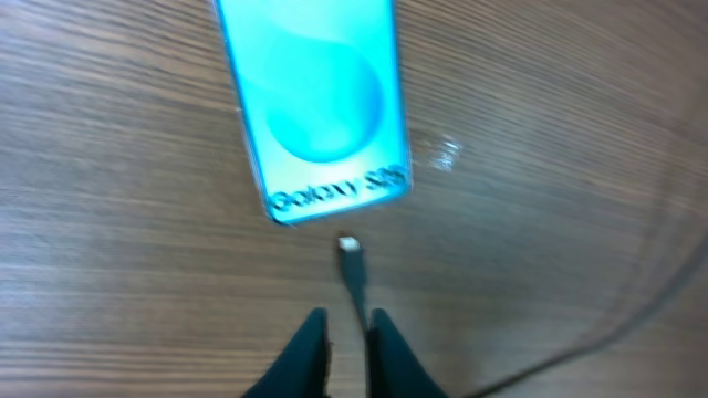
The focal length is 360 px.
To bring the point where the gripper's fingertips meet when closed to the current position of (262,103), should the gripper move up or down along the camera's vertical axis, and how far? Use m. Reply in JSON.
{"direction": "up", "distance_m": 0.073}

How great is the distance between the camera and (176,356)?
0.18 m

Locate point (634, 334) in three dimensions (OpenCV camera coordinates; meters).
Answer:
(0.240, 0.116, 0.305)

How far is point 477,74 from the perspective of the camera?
18.1 centimetres

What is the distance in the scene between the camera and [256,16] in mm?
137

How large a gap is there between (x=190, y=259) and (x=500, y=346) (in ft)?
0.71

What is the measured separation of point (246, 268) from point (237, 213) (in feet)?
0.10

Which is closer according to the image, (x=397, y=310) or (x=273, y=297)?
(x=273, y=297)

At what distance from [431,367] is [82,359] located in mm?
201

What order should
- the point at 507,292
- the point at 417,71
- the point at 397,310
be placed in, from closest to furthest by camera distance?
the point at 417,71
the point at 397,310
the point at 507,292

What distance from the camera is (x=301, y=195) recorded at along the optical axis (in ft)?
0.54

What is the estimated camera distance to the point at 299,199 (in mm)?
164

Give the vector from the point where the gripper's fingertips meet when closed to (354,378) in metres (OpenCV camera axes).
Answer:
(0.001, 0.080, 0.132)

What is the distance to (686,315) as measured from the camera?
32.0 centimetres

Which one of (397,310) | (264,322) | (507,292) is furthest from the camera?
(507,292)

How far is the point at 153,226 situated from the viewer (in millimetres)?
160

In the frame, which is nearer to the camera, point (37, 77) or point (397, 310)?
point (37, 77)

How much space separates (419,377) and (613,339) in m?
0.33

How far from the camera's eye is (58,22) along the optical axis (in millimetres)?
127

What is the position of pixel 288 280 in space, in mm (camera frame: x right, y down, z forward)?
(-35, 42, 189)

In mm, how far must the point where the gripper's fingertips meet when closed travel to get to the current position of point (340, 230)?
95

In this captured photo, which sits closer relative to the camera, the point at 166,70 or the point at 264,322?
the point at 166,70

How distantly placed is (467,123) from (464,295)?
0.11m

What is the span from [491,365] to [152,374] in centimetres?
22.2

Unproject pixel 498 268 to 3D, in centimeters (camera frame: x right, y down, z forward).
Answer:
(9.2, 4.4, 23.0)

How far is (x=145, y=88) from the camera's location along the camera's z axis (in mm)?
142

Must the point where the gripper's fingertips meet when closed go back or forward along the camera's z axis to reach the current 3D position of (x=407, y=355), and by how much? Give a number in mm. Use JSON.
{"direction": "back", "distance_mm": 28}
